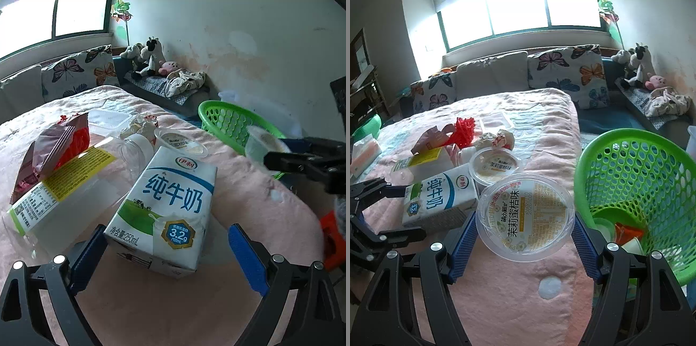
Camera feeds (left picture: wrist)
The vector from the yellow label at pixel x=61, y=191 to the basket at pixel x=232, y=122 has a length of 46.0cm.
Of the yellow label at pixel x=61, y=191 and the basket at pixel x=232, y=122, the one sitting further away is the basket.
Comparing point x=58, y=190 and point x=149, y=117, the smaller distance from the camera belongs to point x=58, y=190.
